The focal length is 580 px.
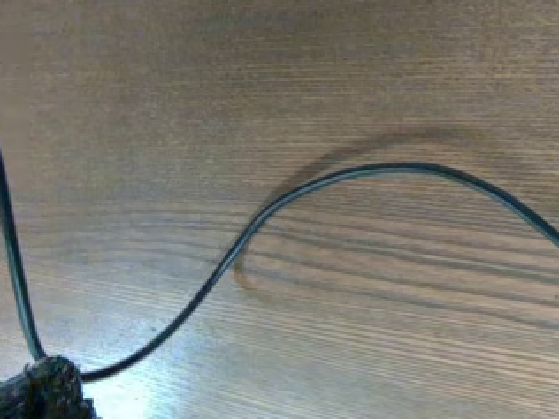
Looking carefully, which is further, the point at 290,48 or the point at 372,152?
the point at 290,48

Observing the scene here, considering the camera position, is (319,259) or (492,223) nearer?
(492,223)

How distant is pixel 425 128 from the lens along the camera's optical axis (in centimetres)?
25.0

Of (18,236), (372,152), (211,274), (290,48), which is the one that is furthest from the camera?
(18,236)

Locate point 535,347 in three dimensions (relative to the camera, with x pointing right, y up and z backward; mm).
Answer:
(107, -58, -230)

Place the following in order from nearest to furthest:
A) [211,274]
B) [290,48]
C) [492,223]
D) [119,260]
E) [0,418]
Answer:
[0,418]
[492,223]
[290,48]
[211,274]
[119,260]

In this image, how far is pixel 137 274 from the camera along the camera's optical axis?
1.157 feet

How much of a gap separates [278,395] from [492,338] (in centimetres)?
11.8

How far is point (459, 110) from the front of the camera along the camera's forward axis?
0.241 m

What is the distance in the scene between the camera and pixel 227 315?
1.042 feet

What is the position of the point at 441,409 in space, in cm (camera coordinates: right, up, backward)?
(7.3, -9.0, -25.5)

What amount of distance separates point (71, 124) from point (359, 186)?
201mm

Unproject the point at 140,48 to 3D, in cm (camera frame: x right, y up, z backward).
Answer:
(-7.8, 9.3, -34.1)

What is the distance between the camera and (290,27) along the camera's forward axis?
0.284 m

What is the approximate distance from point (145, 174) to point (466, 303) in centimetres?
19.5

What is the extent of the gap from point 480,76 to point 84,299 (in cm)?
27.4

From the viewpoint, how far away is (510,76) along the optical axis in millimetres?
228

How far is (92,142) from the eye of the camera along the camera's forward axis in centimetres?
36.6

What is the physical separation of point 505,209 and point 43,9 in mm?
314

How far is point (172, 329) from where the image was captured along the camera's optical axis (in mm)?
339

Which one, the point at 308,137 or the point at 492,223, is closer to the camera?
the point at 492,223

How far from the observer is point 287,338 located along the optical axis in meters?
0.298

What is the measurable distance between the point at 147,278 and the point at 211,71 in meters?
0.125
